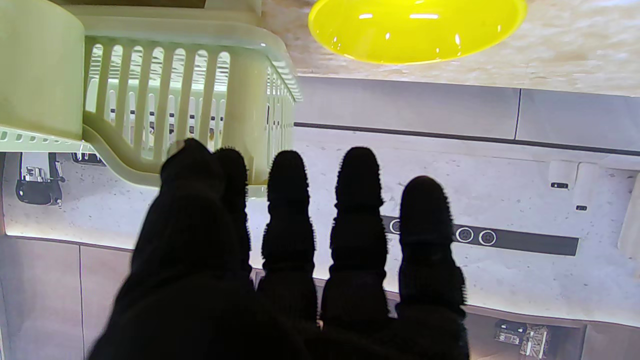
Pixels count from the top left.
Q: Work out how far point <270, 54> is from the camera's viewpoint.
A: around 0.245 m
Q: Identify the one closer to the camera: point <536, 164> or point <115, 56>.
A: point <115, 56>
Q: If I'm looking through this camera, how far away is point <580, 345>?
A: around 0.517 m
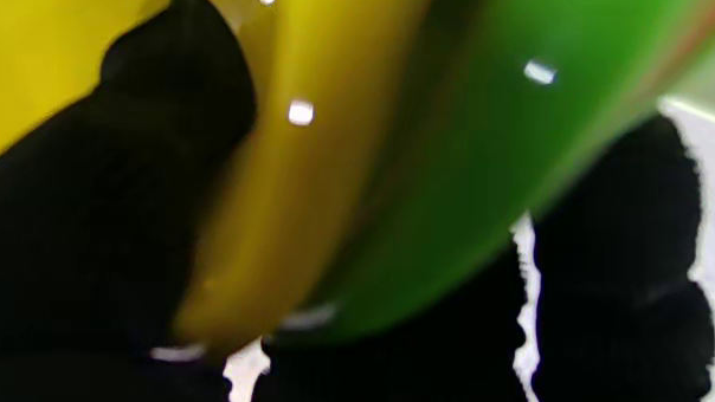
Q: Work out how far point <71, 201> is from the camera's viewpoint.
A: around 0.069 m
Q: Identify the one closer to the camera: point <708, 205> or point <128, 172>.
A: point <128, 172>
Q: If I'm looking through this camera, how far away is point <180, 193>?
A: around 0.079 m
